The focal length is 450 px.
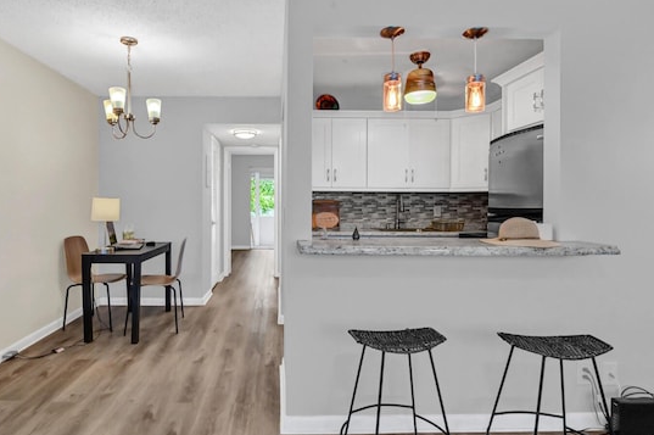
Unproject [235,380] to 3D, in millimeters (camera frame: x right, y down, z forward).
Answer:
(-631, 1125, 3025)

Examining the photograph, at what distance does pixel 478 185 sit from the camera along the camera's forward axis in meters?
4.87

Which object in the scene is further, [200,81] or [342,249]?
[200,81]

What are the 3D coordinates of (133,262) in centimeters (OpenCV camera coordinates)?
(-167, 39, 376)

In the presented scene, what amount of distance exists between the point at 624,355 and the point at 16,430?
3.25 m

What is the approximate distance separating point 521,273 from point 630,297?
1.99ft

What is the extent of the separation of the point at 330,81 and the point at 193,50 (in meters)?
1.50

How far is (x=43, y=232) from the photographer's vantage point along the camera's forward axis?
3.90m

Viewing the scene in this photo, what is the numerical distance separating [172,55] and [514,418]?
144 inches

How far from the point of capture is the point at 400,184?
5.02 m

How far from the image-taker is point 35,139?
3.75 meters

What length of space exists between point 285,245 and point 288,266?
0.11 meters

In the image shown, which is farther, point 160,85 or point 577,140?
point 160,85

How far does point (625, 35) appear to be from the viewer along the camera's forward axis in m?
2.46

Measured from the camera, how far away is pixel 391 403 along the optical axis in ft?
7.66

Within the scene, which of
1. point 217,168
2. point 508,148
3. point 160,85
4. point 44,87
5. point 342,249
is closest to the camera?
point 342,249

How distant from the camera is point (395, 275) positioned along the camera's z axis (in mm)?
2330

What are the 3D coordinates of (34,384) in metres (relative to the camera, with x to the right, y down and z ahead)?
(-1.95, 1.11, 2.86)

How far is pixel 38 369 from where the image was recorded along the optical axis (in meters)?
3.12

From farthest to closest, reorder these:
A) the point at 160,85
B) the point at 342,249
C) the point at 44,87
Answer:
the point at 160,85
the point at 44,87
the point at 342,249

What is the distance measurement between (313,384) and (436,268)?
0.88m

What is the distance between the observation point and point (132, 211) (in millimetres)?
5093

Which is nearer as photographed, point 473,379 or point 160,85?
point 473,379
